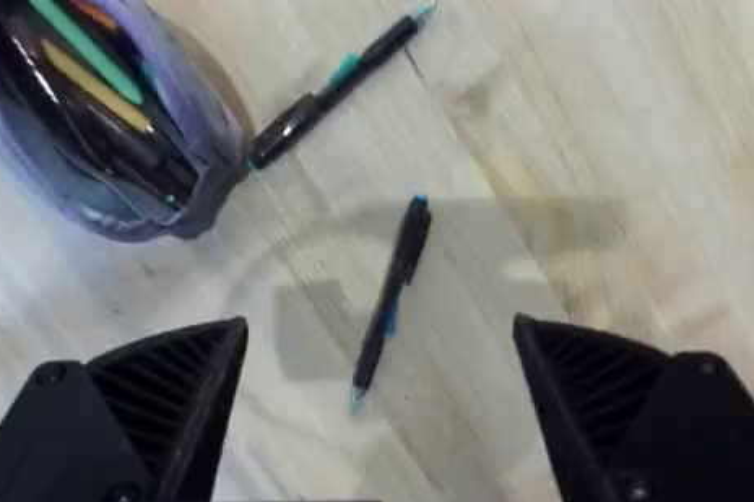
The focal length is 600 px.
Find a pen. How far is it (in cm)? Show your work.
Location: (415, 229)
Edges: (355, 412), (425, 197)
Size in the image = sqrt((425 - 355)**2 + (412 - 197)**2) = 226 px
Real size ~ 14.7 cm
Distance from the camera = focal length * real size / size in the image = 600 * 14.7 / 226 = 39.0 cm
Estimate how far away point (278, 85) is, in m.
0.362
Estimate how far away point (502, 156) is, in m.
0.368
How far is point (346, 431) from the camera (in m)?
0.396
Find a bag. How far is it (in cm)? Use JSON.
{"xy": [99, 200], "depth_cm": 30.3}
